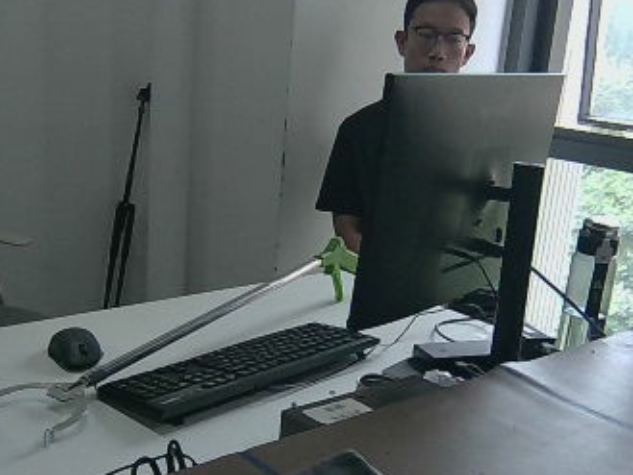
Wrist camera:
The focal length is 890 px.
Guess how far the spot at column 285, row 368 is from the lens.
I'd say 1.285 m.
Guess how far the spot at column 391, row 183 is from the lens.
I'd say 1.097 m.
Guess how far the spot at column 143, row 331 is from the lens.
I'd say 1.459 m.
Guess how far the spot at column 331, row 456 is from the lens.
I'd say 0.822 m.
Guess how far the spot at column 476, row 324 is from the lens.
I'd say 1.597 m.
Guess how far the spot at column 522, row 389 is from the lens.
I'd say 1.067 m.
